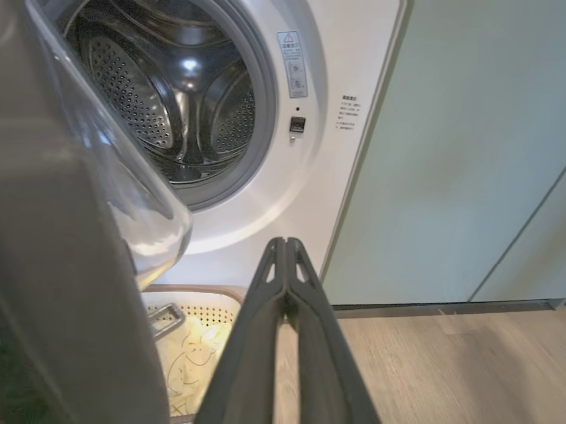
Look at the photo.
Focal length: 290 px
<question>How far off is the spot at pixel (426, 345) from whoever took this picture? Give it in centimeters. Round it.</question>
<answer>72cm</answer>
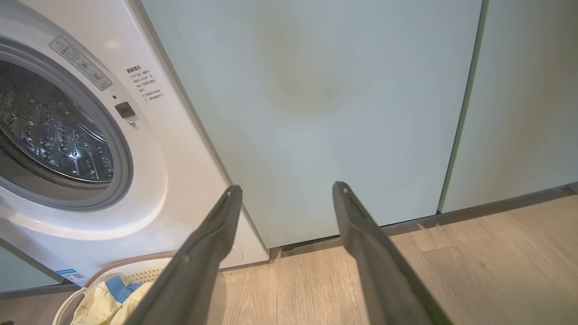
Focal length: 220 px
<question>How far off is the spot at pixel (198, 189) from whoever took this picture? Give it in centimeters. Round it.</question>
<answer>42cm</answer>
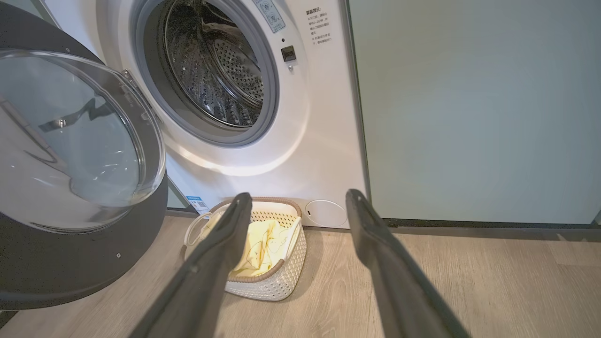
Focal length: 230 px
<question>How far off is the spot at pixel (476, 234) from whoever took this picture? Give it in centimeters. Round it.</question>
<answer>55cm</answer>
